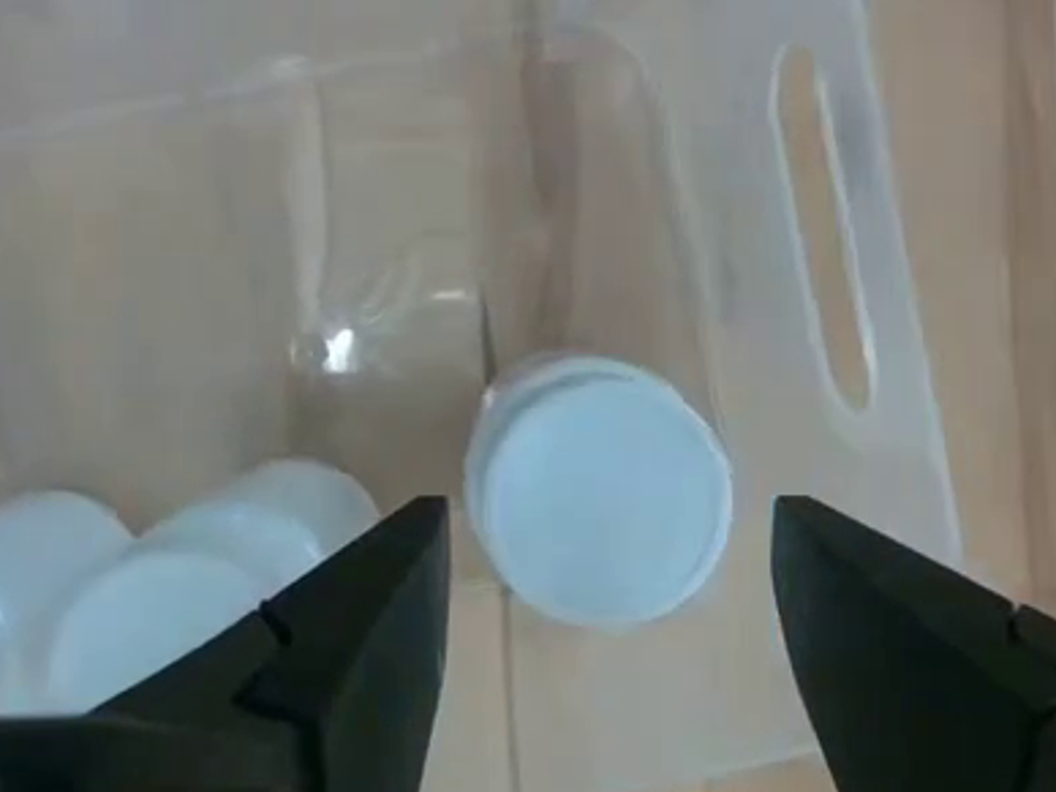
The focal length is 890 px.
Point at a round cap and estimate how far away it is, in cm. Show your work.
Pixel: (597, 480)
Endpoints: (479, 534), (728, 463)
Size in pixels = sqrt((728 - 479)**2 + (534 - 463)**2) = 259 px
Physical size ~ 3.6 cm
Distance from the camera = focal length * physical size / size in pixels = 890 * 3.6 / 259 = 12.4 cm
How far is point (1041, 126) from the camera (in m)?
0.20
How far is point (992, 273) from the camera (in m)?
0.20
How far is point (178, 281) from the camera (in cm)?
19.5
